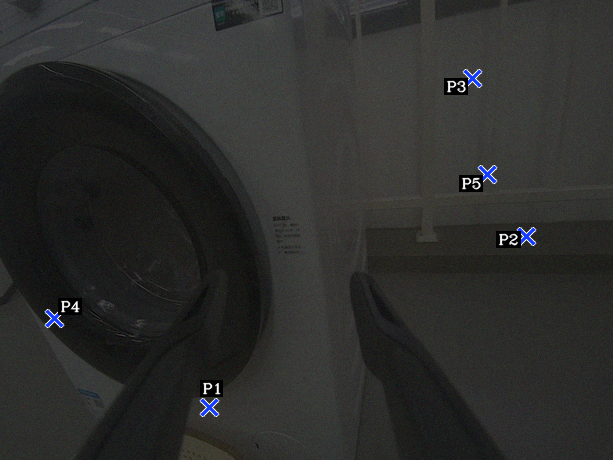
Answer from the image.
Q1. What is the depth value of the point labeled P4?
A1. 0.482 m

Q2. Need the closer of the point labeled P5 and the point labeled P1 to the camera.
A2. the point labeled P1

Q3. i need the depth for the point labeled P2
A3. 1.171 m

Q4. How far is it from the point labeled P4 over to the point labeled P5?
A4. 1.323 m

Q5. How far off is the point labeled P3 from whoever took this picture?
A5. 1.094 m

